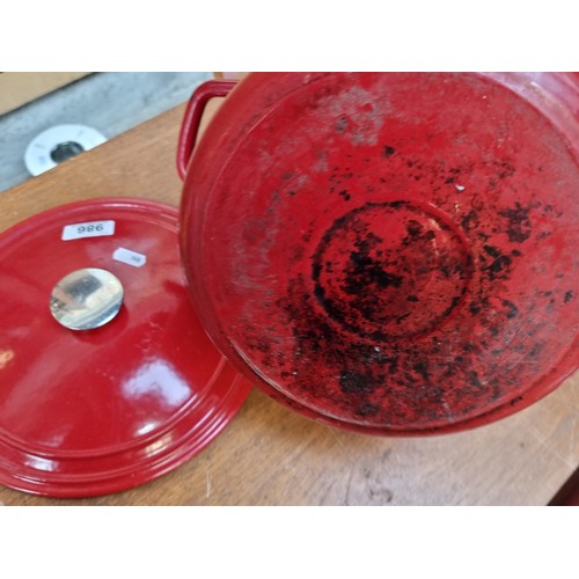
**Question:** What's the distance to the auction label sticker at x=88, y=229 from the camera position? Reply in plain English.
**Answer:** Estimated at 69.7 cm.

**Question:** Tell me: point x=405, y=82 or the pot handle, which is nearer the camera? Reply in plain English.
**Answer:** Point x=405, y=82, I think.

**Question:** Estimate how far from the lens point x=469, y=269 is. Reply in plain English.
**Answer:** Roughly 50.8 cm.

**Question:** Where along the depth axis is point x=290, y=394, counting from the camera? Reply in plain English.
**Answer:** 56.3 cm, roughly.

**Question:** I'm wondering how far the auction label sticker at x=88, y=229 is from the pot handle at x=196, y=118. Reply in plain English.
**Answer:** My estimate is 16.6 cm.

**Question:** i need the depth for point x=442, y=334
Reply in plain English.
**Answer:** Close to 52.9 cm.

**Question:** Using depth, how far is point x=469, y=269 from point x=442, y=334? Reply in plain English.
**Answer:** Estimated: 4.7 cm.

